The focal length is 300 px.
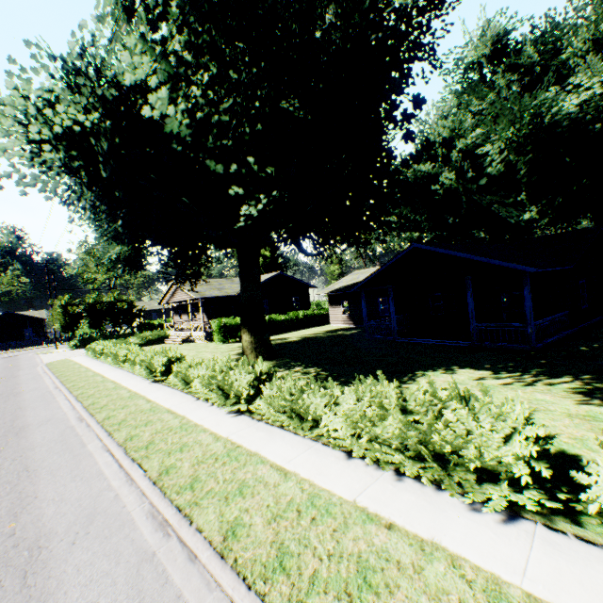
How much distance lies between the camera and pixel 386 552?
3867 mm

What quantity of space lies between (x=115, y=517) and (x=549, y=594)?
6277 millimetres

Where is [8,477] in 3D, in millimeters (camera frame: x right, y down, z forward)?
(-6910, 4150, 7121)

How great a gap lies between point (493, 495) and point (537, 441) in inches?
40.6

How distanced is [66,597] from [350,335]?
21239 mm

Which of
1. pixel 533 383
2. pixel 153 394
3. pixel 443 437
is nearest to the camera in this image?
pixel 443 437

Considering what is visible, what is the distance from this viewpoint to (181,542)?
15.0 ft

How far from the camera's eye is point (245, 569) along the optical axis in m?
3.84

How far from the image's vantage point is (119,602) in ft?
12.2

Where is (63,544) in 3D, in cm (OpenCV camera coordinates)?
(-377, 385, 478)

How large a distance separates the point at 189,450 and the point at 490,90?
121 ft

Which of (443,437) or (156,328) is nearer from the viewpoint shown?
(443,437)

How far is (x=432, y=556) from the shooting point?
374 centimetres

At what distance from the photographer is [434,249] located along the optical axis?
52.9ft

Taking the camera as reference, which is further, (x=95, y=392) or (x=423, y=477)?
(x=95, y=392)

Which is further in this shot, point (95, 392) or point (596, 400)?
point (95, 392)

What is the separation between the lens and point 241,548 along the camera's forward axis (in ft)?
13.7

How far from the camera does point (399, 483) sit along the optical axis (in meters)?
5.20

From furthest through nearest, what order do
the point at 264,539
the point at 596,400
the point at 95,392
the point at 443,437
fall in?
the point at 95,392, the point at 596,400, the point at 443,437, the point at 264,539

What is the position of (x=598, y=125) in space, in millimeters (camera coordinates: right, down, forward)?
(18656, -11028, 18922)

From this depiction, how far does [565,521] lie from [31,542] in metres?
8.12

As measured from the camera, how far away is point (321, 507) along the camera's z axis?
15.8 feet

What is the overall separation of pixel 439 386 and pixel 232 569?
8.32 meters
